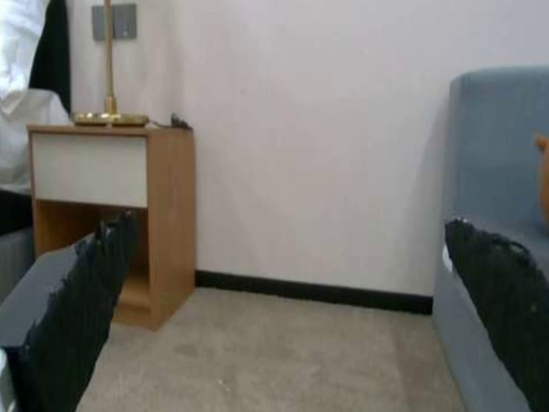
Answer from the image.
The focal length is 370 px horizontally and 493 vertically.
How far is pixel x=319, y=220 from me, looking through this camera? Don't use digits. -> one hundred twenty-eight centimetres
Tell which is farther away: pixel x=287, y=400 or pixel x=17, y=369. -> pixel x=287, y=400
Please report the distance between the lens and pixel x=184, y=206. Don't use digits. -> one hundred twenty-four centimetres
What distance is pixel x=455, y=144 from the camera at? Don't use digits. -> one hundred six centimetres
